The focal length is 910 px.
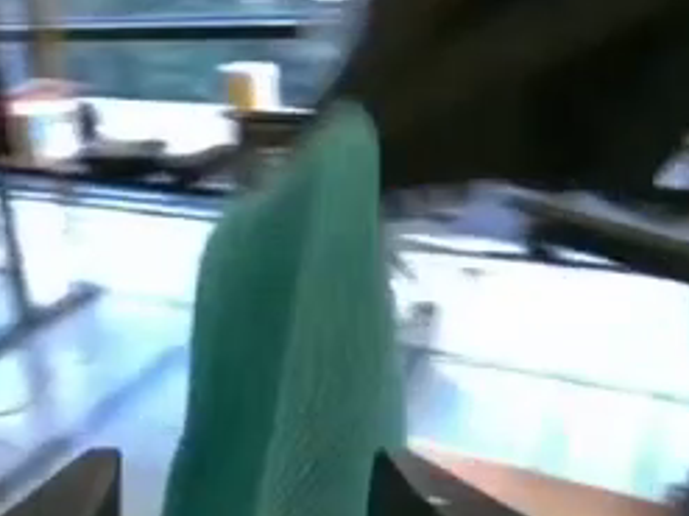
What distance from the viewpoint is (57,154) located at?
238.2 centimetres

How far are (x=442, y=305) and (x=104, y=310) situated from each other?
1245 mm

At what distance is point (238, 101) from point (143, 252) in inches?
74.02

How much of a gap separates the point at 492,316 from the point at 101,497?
3.062 meters

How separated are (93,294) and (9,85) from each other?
1348 millimetres

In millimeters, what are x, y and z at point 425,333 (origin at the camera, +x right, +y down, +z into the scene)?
(246, 247, 2999)

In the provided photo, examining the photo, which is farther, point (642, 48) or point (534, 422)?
point (534, 422)

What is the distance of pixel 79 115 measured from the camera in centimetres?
249.9

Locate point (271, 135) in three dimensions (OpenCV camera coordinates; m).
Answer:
(-0.173, -0.277, 2.096)

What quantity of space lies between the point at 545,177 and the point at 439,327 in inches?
112.98

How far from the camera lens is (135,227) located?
428.7 cm

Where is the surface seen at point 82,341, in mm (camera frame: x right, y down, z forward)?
(-937, 296, 3122)

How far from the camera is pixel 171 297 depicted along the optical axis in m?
3.486

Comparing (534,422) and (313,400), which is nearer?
(313,400)

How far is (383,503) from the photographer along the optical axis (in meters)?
0.100

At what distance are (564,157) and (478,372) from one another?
2609mm

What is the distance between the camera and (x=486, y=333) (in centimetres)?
299.2

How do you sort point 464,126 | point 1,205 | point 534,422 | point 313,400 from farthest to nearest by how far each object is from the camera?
point 1,205 > point 534,422 > point 464,126 > point 313,400

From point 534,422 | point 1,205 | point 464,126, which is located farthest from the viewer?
point 1,205

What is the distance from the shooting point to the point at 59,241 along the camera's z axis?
12.548 ft

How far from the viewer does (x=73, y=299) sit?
137.08 inches

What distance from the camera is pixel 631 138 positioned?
0.581ft

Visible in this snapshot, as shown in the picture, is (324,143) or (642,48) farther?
(642,48)
